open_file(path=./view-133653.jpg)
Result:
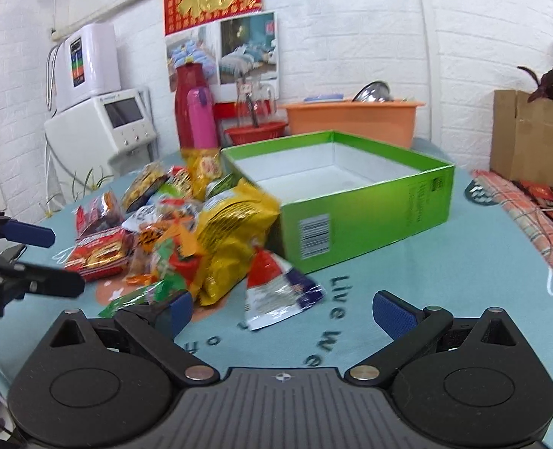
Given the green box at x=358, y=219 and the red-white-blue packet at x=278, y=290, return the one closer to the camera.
red-white-blue packet
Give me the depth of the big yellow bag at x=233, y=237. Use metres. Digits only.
0.226
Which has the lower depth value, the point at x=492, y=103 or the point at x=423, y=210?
point at x=423, y=210
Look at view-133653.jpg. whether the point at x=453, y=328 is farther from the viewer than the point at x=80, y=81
No
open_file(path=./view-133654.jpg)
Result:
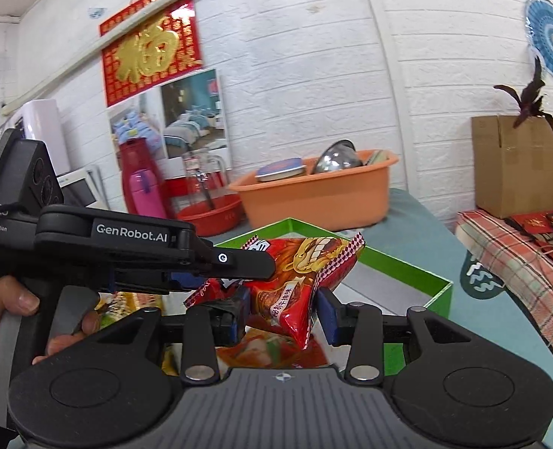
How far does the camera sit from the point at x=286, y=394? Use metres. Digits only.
0.051
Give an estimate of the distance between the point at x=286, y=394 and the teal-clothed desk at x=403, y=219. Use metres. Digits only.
0.506
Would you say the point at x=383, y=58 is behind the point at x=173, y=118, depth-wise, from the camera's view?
No
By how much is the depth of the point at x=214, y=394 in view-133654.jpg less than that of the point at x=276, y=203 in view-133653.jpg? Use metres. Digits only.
0.161
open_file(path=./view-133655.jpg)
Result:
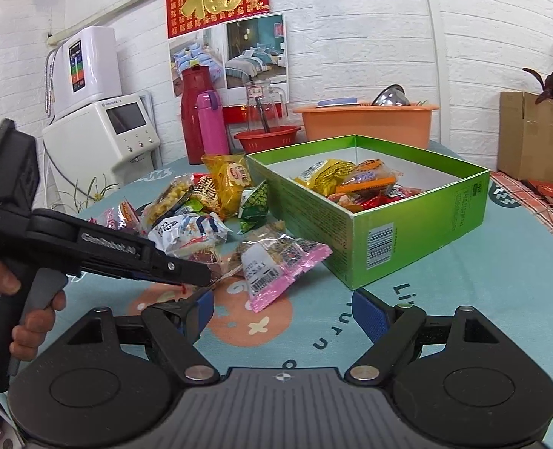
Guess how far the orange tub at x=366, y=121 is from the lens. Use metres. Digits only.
0.518
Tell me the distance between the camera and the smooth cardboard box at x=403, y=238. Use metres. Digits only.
0.220
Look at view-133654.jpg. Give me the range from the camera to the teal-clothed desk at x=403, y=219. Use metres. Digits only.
0.496
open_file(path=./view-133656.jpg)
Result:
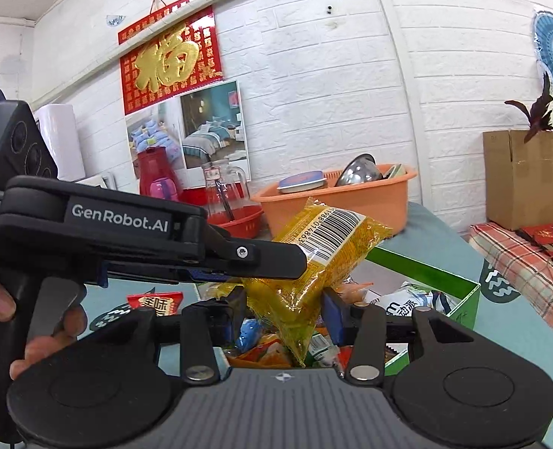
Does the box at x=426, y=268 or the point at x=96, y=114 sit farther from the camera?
point at x=96, y=114
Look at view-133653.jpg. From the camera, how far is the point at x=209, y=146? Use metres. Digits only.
0.710
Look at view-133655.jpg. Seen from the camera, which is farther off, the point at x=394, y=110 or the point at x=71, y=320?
point at x=394, y=110
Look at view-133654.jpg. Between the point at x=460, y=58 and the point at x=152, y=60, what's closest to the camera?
point at x=460, y=58
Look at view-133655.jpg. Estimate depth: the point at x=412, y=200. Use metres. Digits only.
0.207
